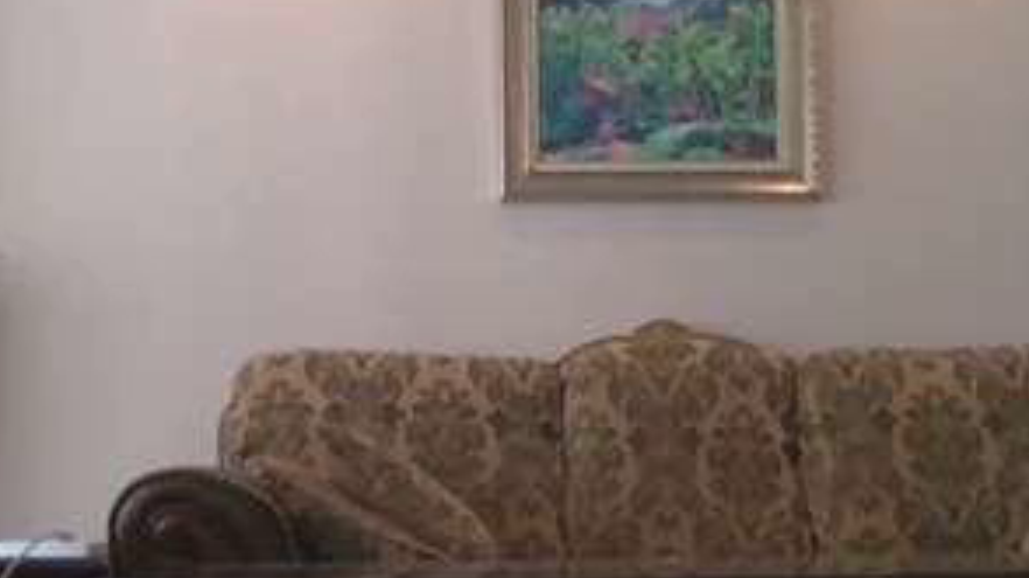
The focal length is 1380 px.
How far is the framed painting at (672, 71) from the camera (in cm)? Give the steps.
Physical size ≈ 76.9 cm
Edges: (505, 71), (817, 71)
Apparent size = 817 − 505 = 312 px
Depth = focal length × physical size ÷ apparent size = 1380 × 76.9 ÷ 312 = 340.1 cm
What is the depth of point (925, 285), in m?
3.371
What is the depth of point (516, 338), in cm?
334.4
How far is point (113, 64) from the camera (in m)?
3.370
